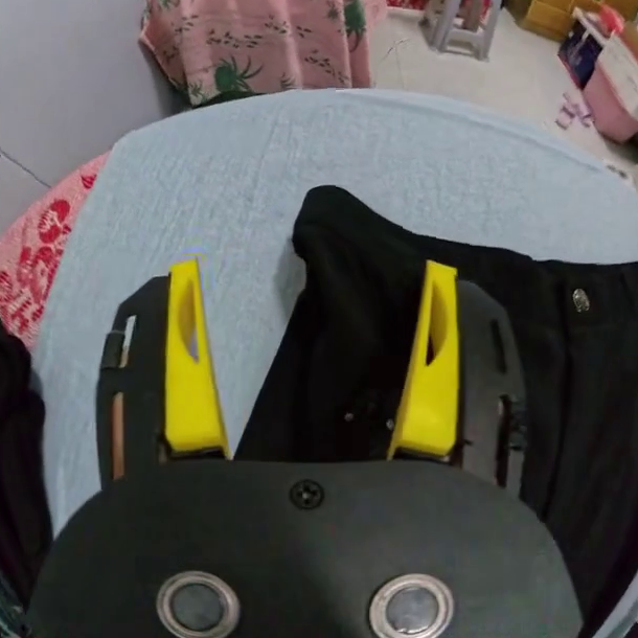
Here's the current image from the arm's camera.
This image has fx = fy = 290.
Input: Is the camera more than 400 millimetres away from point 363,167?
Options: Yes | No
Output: No
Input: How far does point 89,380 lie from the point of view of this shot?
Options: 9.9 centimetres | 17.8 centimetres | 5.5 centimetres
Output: 17.8 centimetres
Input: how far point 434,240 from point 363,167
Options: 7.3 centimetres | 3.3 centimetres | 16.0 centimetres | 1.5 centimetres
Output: 7.3 centimetres
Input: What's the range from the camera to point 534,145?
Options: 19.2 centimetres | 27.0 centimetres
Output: 19.2 centimetres
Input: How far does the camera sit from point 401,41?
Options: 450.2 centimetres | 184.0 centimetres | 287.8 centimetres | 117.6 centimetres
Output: 117.6 centimetres
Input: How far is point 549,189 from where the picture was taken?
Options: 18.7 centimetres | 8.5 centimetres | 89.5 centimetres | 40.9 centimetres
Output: 18.7 centimetres
